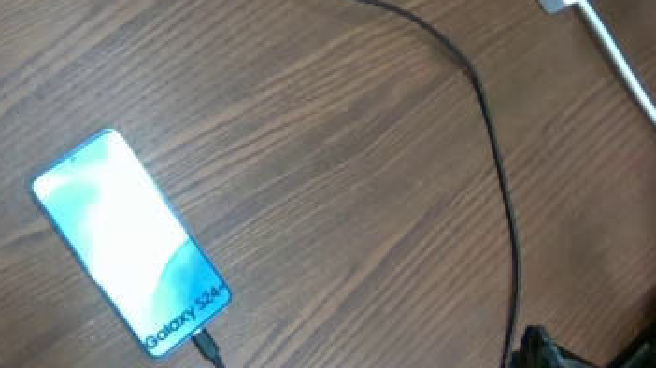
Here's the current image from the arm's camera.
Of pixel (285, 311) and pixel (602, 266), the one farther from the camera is pixel (602, 266).
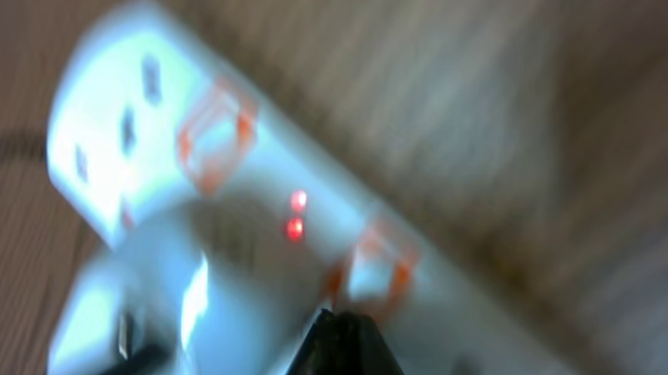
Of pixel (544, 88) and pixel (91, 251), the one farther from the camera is pixel (91, 251).
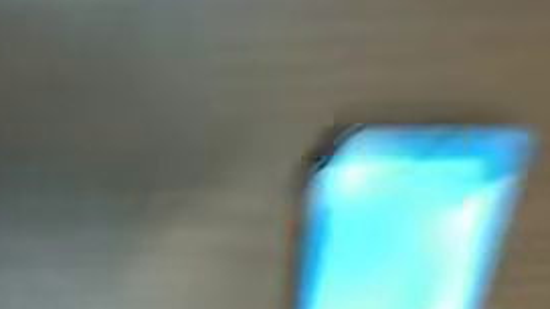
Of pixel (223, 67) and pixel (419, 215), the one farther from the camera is pixel (419, 215).
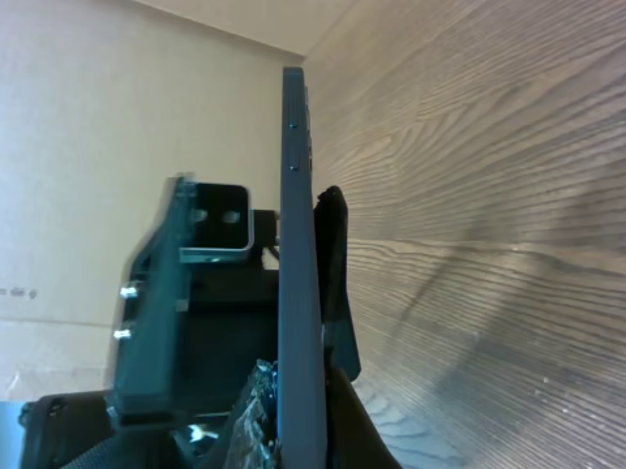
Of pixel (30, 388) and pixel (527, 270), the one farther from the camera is pixel (30, 388).
